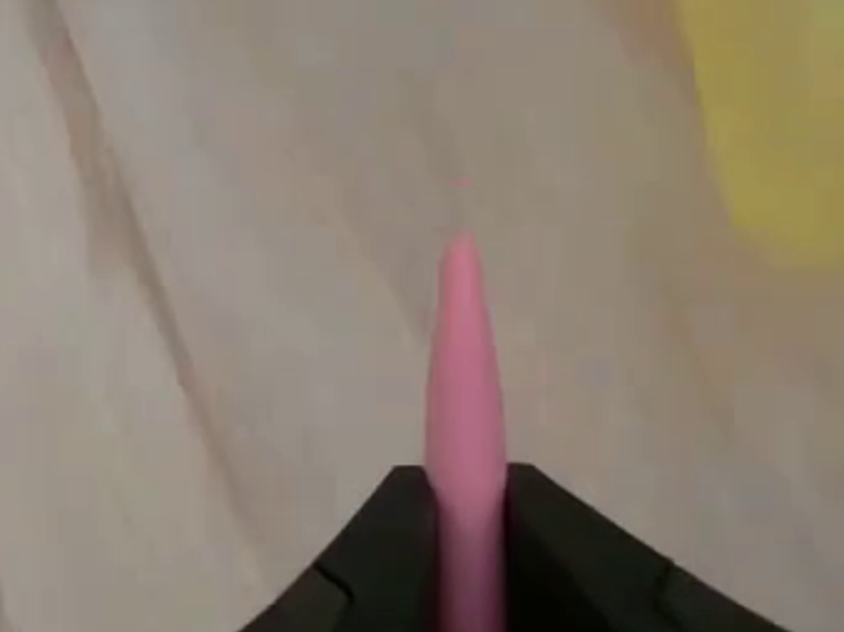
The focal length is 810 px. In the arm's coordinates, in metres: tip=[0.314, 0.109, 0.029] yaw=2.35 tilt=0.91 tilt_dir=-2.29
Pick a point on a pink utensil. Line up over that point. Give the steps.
Pink utensil: pixel (464, 446)
Spot straight below the gripper: (458, 495)
Offset right in the image ≈ 0.001 m
Offset up in the image ≈ 0.002 m
Image right, in the arm's axes = (cos(yaw), sin(yaw)) = (cos(2.35), sin(2.35)) = (-0.703, 0.711)
Image up, in the arm's axes = (-sin(yaw), cos(yaw)) = (-0.711, -0.703)
Move = offset right * image right + offset up * image up = 0.001 * (-0.703, 0.711) + 0.002 * (-0.711, -0.703) = (-0.002, -0.001) m
Target = tip + move = (0.314, 0.109) + (-0.002, -0.001) = (0.312, 0.108) m
Distance to move = sqrt((-0.002)^2 + (-0.001)^2) = 0.002 m
Already lined up (within 0.02 m)? 0.002 < 0.02, so yes
